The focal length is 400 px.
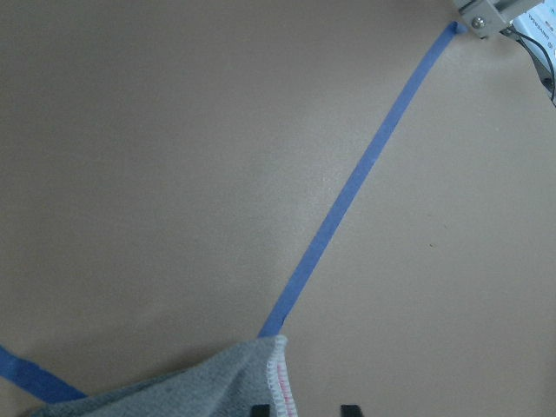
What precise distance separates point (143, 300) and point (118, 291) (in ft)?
0.040

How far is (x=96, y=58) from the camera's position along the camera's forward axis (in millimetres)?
203

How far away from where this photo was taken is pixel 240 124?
0.760 feet

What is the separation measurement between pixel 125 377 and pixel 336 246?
134 millimetres

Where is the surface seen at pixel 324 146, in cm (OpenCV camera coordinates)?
(2.9, -4.0, 25.5)

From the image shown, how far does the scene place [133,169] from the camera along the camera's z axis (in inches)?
7.94

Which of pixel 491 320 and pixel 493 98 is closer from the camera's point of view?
pixel 491 320

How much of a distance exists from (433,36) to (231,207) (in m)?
0.225

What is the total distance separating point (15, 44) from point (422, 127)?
255 millimetres

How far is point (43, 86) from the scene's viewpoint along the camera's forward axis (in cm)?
19.0

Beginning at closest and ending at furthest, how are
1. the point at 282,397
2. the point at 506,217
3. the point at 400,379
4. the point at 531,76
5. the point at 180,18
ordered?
1. the point at 282,397
2. the point at 180,18
3. the point at 400,379
4. the point at 506,217
5. the point at 531,76

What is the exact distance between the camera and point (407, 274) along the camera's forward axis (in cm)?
26.8

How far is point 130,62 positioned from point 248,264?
12.3 centimetres

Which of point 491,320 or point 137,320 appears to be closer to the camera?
point 137,320

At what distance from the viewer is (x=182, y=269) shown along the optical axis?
0.670 ft

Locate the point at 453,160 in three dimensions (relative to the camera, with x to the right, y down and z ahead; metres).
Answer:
(0.133, -0.038, 0.306)

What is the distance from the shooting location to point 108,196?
0.638 ft

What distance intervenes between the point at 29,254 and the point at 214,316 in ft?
0.294

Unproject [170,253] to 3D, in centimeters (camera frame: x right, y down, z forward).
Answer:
(-5.4, 2.2, 20.3)

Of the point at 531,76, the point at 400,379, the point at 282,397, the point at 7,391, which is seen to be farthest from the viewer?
the point at 531,76

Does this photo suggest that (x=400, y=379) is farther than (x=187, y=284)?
Yes

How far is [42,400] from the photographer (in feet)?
0.555

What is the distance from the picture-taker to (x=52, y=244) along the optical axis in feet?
0.593
